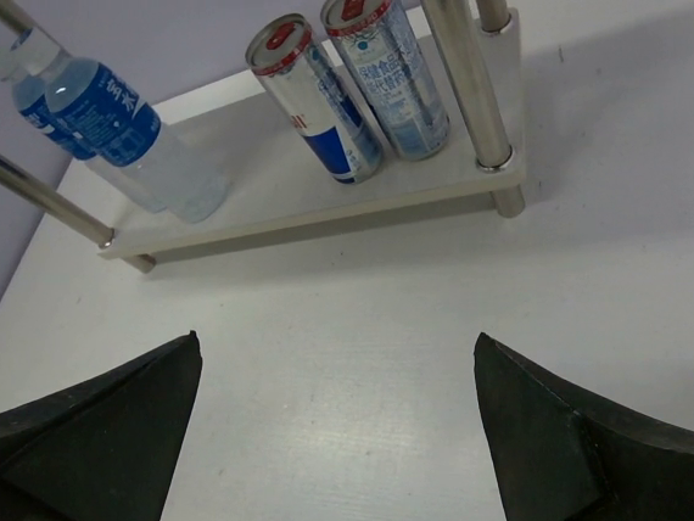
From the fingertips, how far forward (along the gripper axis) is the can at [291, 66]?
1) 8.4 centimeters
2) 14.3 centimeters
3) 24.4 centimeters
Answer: 3
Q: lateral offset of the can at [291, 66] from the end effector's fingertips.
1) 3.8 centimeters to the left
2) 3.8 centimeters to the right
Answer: 1
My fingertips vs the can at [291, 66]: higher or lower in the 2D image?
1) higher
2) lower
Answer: 2
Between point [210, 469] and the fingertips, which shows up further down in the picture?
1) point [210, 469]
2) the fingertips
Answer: 1
